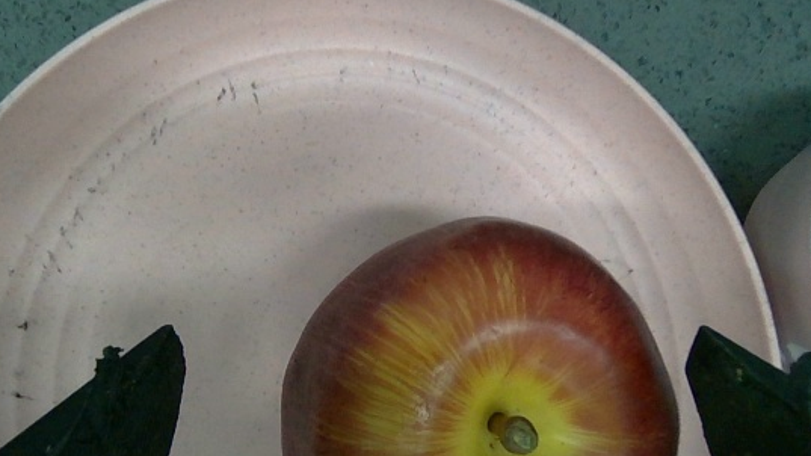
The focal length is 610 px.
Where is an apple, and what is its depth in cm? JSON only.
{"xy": [482, 411], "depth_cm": 10.0}
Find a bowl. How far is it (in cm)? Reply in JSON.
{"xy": [801, 222], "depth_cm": 15.6}
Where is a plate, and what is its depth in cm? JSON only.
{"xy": [263, 124], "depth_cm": 17.9}
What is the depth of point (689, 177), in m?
0.17
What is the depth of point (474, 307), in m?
0.10
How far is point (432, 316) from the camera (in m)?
0.10
